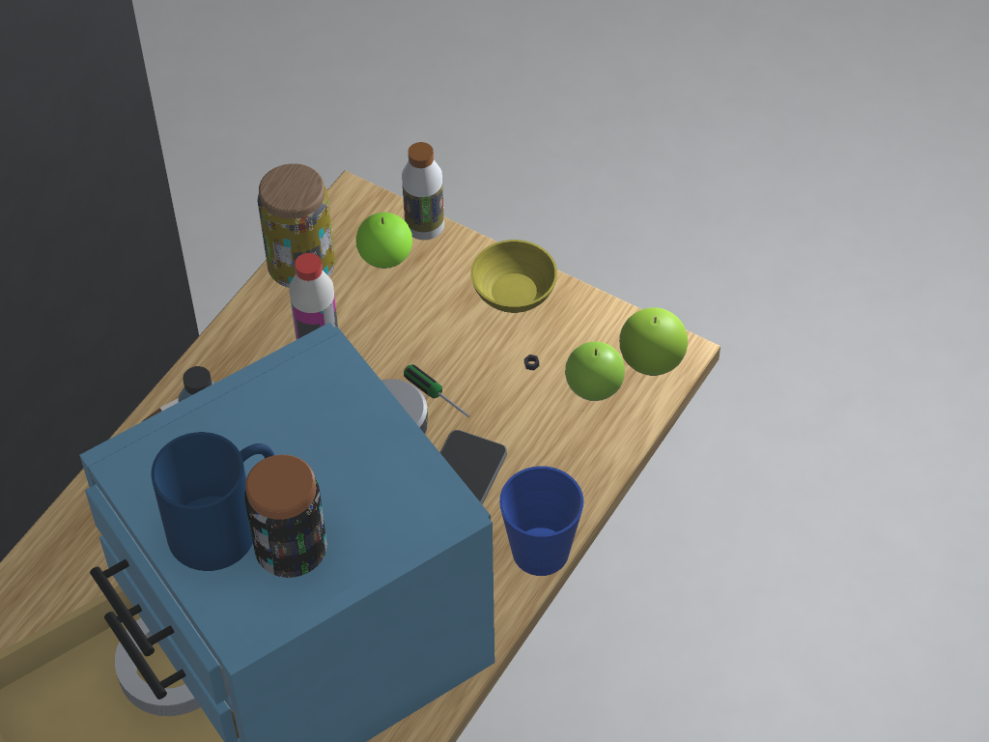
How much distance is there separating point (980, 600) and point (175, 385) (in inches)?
54.19

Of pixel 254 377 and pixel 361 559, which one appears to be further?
pixel 254 377

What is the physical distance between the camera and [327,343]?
2.117 meters

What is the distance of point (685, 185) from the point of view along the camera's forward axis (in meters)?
3.677

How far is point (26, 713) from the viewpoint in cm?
215.7

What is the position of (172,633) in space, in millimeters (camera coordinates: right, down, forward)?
(-305, 248, 1979)

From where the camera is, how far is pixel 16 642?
2147 mm

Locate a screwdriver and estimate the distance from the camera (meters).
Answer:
[427, 385], 2.404 meters

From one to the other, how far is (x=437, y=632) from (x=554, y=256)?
1.578 metres

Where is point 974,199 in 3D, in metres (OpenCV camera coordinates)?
(0.837, -0.299, 3.652)

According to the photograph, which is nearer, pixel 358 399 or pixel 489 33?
pixel 358 399

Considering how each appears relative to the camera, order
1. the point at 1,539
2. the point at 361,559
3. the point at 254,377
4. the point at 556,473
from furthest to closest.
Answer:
the point at 1,539
the point at 556,473
the point at 254,377
the point at 361,559

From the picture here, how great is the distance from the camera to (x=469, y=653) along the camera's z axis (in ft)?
7.080

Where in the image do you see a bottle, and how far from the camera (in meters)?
(423, 192), 2.486 meters

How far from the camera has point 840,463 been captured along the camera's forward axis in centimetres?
332.5

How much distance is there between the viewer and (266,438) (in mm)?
2048

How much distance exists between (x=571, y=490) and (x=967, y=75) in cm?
189.8

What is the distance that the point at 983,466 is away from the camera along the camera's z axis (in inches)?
130.69

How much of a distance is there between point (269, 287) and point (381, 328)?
5.88 inches
